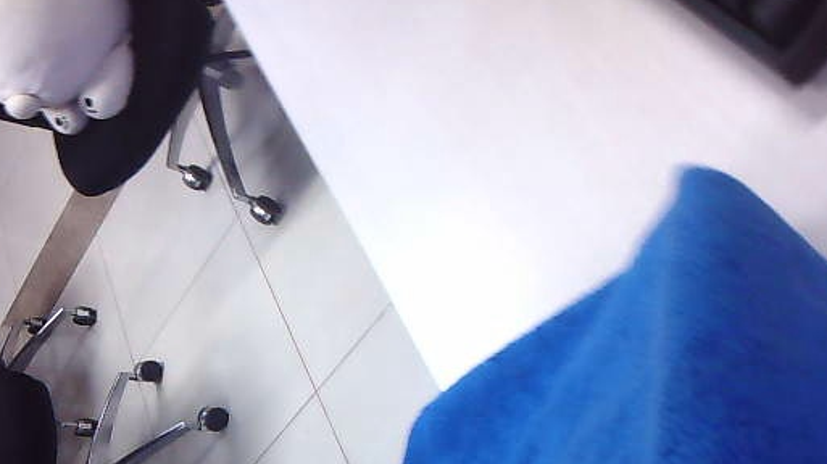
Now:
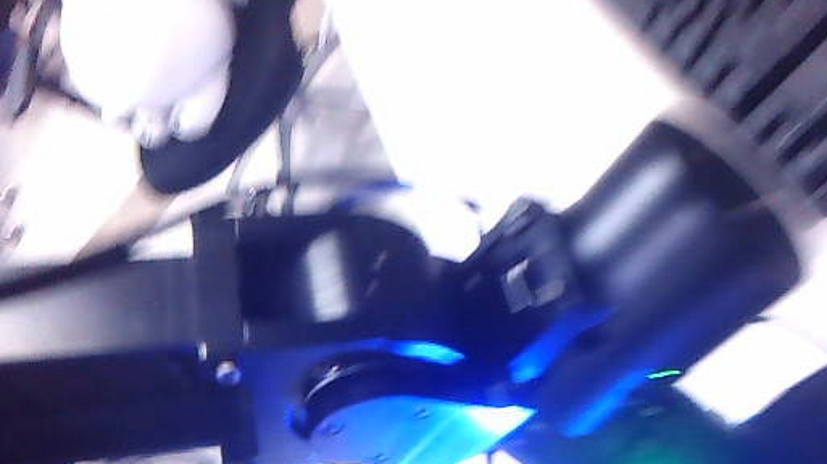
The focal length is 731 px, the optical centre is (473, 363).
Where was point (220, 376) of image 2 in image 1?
moved
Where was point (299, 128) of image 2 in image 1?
[229, 87]
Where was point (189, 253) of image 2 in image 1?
out of view
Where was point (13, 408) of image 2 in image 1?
moved
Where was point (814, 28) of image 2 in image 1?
out of view
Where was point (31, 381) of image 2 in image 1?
moved
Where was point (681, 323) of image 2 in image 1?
moved
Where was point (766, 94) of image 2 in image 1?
out of view
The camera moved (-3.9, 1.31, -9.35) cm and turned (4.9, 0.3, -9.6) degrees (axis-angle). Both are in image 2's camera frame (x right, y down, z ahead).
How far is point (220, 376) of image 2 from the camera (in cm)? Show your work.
Same point in image 1: it moved, so can't triangulate
Estimated depth ≈ 17.4 cm
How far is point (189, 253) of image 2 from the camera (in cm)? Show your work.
Same point in image 1: out of view, so can't triangulate
Estimated depth ≈ 19.0 cm
